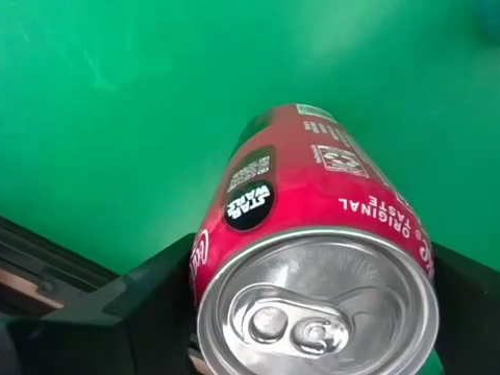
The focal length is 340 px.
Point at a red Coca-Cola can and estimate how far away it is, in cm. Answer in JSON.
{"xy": [311, 261], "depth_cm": 7.1}
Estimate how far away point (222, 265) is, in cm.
7.0
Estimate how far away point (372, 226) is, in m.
0.07
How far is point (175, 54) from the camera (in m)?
0.18
